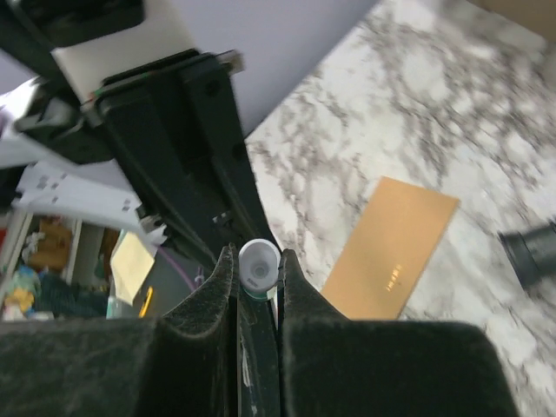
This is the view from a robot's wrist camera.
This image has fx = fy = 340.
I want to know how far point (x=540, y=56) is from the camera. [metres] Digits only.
0.363
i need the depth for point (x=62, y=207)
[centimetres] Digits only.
44.6
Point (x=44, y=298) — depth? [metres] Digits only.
1.864
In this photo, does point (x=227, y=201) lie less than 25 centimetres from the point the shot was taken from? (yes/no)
yes
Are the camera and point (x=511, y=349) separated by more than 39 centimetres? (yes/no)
no
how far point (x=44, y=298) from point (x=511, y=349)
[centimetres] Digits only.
220.8
